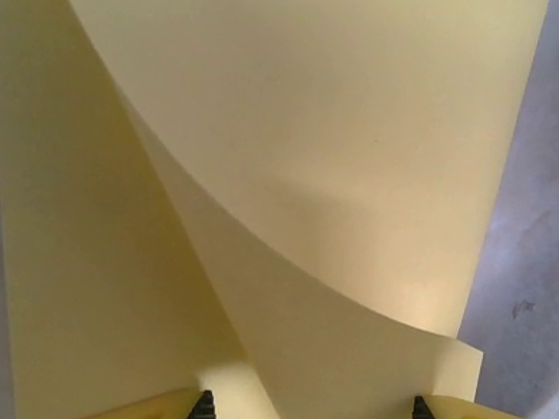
Relative to the camera, is the spot at <404, 370> farther off than the spot at <26, 388>? True or false?
true
is the spot at <344, 217> nearer to camera compared to the spot at <9, 201>
True or false?
false
What distance is the paper seen at <318, 81> from the camera at?
Depth: 8.9 centimetres.
Please identify which of the spot at <139, 27> and the spot at <367, 241> is nearest the camera.
Should be the spot at <139, 27>.
the depth at the spot at <288, 389>?
Depth: 10.3 centimetres.
